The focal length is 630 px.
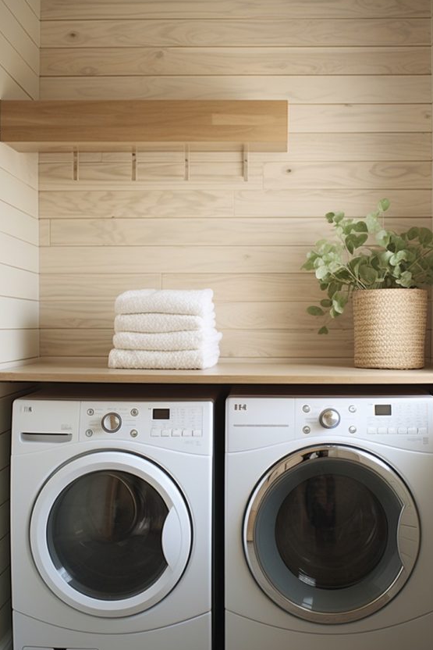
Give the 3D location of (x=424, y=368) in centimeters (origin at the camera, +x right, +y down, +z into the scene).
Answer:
(68, 14, 204)

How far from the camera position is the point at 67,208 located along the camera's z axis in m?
2.34

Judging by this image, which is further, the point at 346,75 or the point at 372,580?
the point at 346,75

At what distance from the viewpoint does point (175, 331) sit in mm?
1917

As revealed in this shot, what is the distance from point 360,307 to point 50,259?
44.5 inches

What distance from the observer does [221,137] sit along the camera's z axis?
2052 millimetres

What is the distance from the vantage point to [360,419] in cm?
177

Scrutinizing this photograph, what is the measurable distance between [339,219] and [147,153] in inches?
29.8

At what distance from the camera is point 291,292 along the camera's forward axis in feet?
7.55

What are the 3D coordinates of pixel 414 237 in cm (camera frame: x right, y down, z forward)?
(64, -28, 205)

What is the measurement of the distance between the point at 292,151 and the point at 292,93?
21cm

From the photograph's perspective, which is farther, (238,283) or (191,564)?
(238,283)

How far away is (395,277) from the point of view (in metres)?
1.97

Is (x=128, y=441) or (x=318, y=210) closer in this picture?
(x=128, y=441)

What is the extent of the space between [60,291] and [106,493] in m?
0.85

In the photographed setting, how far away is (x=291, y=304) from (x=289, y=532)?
844 mm

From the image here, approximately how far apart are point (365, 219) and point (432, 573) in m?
1.08

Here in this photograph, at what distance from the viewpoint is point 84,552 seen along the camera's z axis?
1813 millimetres

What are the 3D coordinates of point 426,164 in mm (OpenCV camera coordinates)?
(751, -573, 2279)

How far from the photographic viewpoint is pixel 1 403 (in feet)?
6.32

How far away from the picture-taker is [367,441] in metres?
1.76
